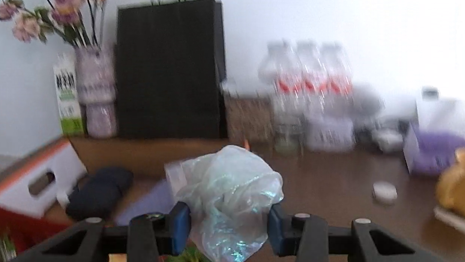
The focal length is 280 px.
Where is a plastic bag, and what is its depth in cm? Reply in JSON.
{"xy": [230, 188], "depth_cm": 11.9}
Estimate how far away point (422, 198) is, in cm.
37.0
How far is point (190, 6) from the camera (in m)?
0.556
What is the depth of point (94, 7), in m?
0.554
